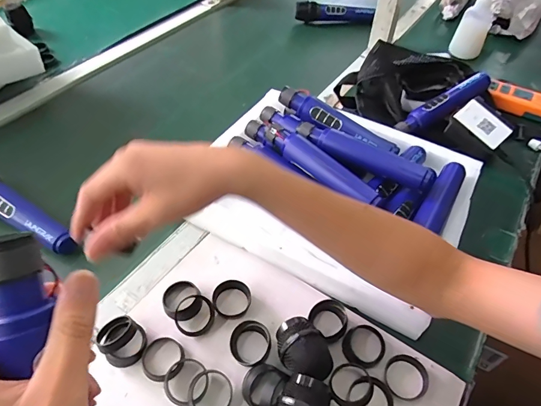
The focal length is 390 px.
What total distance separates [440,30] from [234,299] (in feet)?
2.86

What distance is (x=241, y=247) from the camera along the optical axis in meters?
0.50

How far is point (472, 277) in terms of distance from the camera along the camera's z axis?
1.067ft

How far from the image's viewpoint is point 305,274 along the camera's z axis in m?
0.46

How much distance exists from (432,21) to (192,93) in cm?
63.9

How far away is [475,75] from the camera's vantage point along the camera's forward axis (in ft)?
2.17

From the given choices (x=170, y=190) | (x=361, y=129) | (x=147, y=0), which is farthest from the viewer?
(x=147, y=0)

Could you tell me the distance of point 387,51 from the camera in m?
0.68

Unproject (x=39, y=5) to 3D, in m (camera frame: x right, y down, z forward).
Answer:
(-0.567, -0.485, 0.951)

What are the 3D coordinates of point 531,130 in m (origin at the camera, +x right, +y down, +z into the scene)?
(0.448, -0.124, 0.665)

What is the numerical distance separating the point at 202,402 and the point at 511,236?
452 millimetres

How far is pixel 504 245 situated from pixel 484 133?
188 millimetres

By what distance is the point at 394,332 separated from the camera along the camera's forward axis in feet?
1.45

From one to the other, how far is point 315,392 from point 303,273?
0.462 feet

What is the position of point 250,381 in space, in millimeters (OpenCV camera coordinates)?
(-21, 179, 388)

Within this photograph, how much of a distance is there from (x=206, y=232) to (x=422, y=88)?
18.67 inches

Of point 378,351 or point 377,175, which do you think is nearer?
point 378,351

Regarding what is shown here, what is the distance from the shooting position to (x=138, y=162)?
11.42 inches

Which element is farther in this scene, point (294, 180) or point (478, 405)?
point (478, 405)

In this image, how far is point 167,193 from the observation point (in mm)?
297

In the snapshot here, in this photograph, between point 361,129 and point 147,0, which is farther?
point 147,0

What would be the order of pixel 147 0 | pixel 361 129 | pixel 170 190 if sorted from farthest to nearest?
1. pixel 147 0
2. pixel 361 129
3. pixel 170 190

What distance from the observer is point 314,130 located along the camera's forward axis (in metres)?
0.55
